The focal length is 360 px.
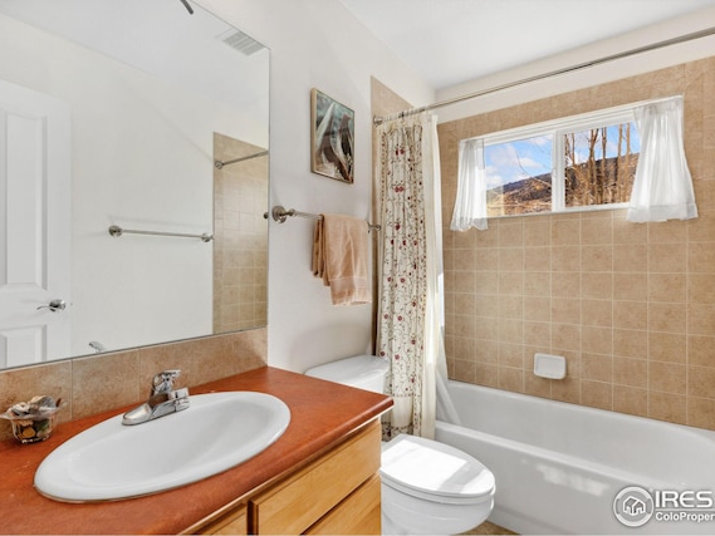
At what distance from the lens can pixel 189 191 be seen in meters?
1.22

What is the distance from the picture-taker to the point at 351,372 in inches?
67.5

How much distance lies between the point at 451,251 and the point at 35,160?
2.34 m

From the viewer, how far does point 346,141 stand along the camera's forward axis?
1901 mm

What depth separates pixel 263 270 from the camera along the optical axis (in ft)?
4.82

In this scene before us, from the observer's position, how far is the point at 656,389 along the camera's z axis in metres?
2.01

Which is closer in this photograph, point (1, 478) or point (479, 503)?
point (1, 478)

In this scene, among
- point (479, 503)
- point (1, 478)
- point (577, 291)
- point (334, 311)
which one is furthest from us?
point (577, 291)

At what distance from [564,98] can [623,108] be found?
0.33m

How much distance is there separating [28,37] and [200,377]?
997mm

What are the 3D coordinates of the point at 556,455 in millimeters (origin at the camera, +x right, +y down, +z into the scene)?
(899, 847, 1626)

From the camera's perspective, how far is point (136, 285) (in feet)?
3.56

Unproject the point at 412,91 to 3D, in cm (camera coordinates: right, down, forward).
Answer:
(39, -123, 252)

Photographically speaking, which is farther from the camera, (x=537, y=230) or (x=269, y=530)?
(x=537, y=230)

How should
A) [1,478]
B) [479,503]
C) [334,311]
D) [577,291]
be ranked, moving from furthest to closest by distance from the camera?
[577,291] → [334,311] → [479,503] → [1,478]

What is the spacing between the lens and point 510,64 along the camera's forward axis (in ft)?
7.94

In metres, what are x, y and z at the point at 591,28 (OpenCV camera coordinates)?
(1.32, -1.35, 2.02)

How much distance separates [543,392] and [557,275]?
2.51 feet

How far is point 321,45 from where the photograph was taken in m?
1.76

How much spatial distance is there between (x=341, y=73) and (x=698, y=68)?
6.19 ft

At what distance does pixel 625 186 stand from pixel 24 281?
275 cm

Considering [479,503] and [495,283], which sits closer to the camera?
[479,503]

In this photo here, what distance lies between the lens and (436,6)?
6.12ft
